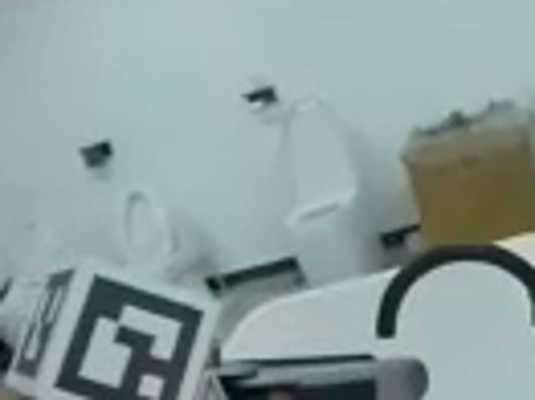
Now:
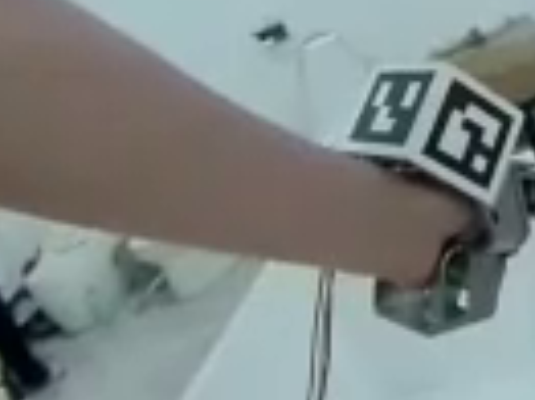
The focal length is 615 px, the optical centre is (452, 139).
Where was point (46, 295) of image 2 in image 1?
[10, 327]
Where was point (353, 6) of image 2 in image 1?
[342, 75]
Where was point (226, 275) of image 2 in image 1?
hidden
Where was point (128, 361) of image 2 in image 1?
hidden
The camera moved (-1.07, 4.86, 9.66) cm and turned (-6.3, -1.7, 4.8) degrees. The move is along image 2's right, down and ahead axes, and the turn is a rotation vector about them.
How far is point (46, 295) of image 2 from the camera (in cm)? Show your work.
In image 1: (10, 327)
Lens distortion: too large to triangulate
Depth: about 299.5 cm
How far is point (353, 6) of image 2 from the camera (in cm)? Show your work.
In image 1: (342, 75)
Lens distortion: small
With the camera's turn undone = (342, 75) rotated by (6.3, 1.7, -4.8) degrees = (351, 15)
Shift in y = 15 - 6 = 9 px, too small to triangulate
Depth: about 329.8 cm
